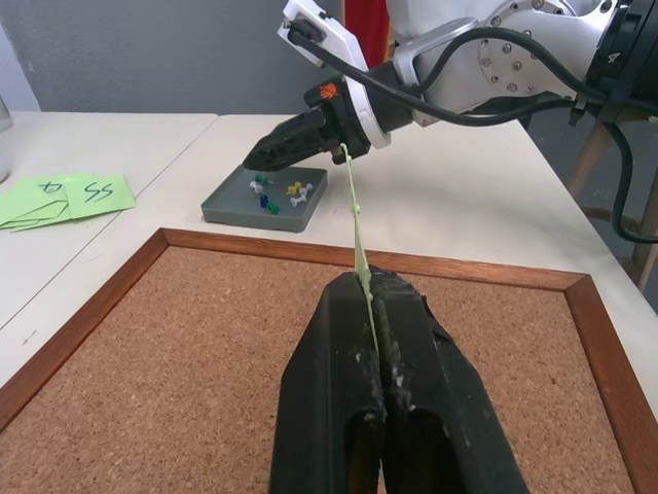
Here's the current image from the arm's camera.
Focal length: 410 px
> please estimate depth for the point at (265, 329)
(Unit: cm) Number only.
22.3
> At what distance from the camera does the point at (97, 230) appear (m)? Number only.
0.342
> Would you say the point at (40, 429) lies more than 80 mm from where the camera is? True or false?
true
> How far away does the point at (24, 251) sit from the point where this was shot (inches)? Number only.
12.6
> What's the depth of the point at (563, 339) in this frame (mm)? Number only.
209
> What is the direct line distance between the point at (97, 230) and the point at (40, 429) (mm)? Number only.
201
